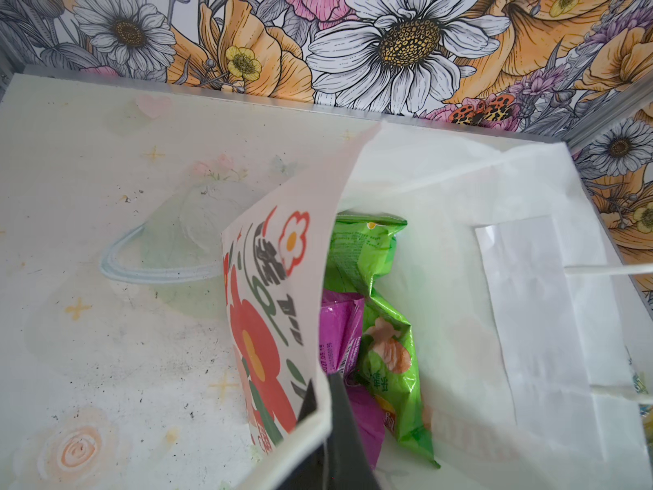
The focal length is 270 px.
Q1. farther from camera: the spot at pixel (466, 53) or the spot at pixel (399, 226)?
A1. the spot at pixel (466, 53)

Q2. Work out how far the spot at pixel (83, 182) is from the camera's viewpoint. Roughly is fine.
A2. approximately 37 cm

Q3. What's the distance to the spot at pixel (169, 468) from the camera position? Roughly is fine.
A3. approximately 29 cm

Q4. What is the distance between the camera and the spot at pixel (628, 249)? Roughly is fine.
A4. approximately 64 cm

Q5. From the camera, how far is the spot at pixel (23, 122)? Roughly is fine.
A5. approximately 38 cm

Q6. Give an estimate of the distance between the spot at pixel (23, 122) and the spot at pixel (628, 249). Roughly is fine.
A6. approximately 118 cm

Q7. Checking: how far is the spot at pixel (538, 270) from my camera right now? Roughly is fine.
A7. approximately 18 cm

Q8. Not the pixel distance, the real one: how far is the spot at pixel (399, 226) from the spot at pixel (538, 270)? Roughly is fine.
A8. approximately 10 cm

